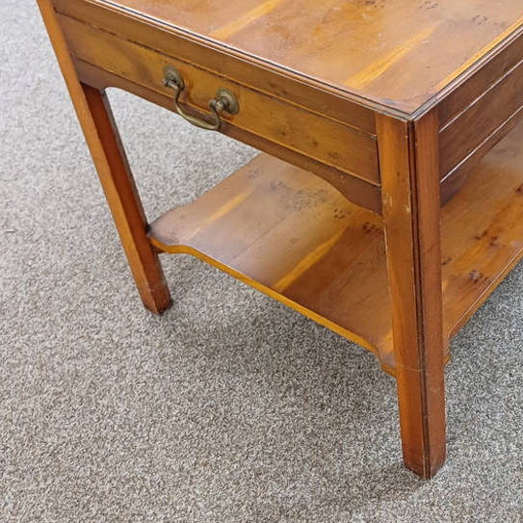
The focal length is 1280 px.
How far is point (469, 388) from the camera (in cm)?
156.7
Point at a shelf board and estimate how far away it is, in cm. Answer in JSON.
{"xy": [349, 238], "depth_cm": 160.8}
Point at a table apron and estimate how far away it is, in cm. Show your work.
Location: (245, 125)
Edges: (60, 24), (378, 174)
Span in pixels = sqrt((378 - 60)**2 + (174 - 24)**2) = 352 px
Physical span ~ 36.0 cm
Depth = focal length * physical span / span in pixels = 1280 * 36.0 / 352 = 130.9 cm
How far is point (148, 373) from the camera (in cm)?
161.6
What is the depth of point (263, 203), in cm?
168.1
